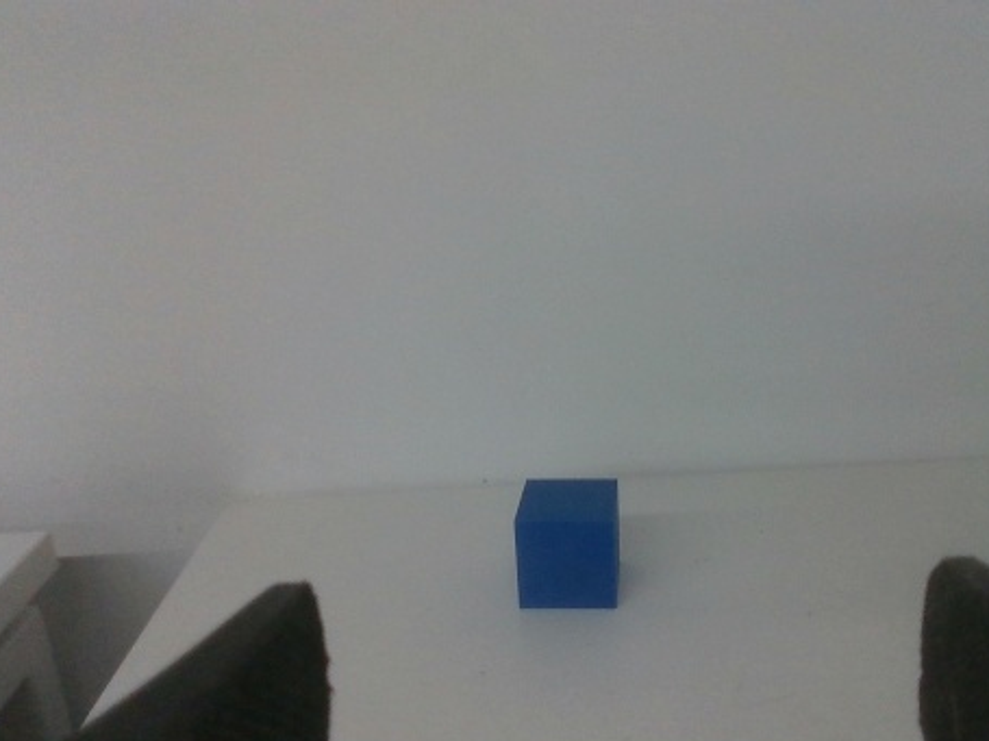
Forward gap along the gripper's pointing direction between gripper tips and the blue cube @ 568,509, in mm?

352

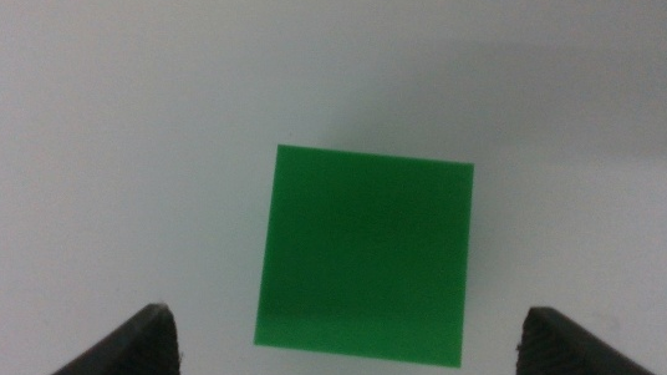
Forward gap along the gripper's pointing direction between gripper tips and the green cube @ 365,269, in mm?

20

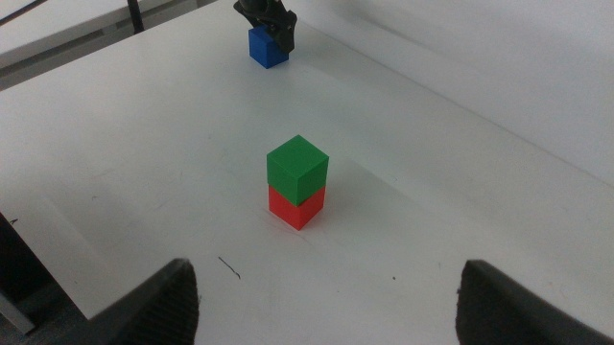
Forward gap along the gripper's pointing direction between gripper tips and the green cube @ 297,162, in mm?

353

